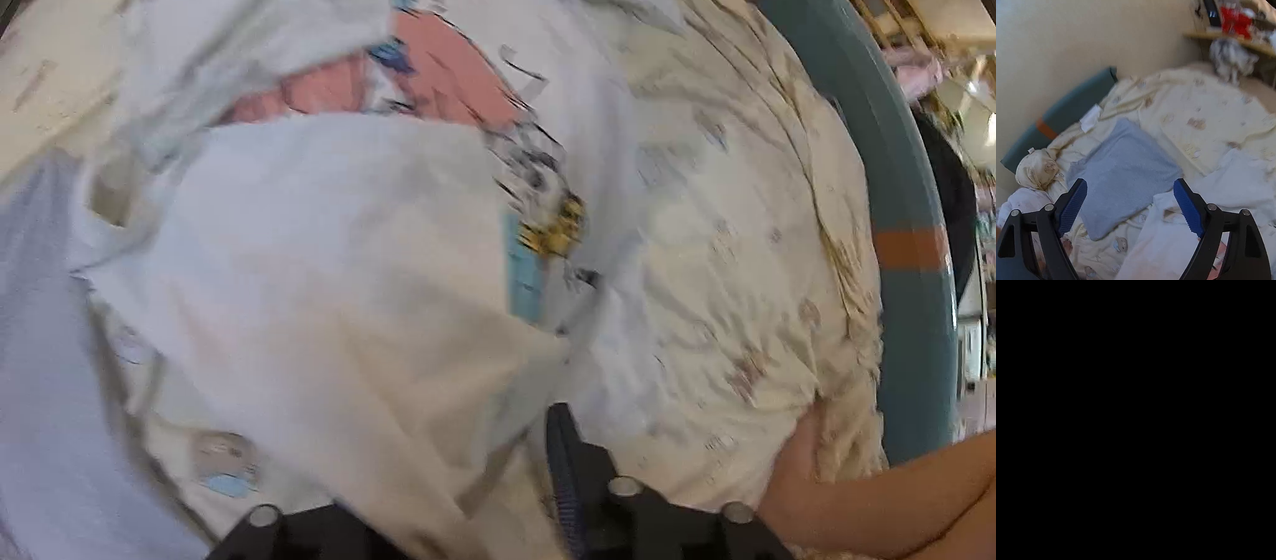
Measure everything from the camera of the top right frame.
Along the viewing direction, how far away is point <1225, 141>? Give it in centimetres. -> 34.4 cm
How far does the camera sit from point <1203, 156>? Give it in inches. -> 13.8 in
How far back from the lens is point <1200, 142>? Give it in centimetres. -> 37.7 cm
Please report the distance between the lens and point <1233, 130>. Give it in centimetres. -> 34.8 cm
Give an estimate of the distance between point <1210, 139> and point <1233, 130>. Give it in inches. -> 3.7 in
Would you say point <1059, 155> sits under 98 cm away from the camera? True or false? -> true
